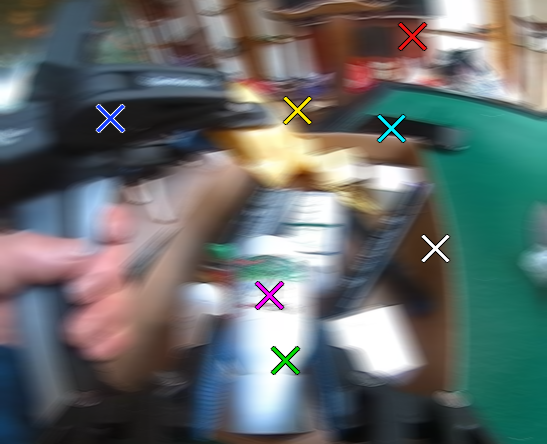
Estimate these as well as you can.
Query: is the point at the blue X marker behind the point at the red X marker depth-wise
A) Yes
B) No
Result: B) No
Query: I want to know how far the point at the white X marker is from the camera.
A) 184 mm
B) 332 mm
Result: A) 184 mm
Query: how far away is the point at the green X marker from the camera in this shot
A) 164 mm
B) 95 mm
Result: B) 95 mm
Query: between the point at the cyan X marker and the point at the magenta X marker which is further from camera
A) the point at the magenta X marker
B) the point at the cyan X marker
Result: B) the point at the cyan X marker
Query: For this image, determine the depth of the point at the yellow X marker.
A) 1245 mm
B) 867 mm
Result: B) 867 mm
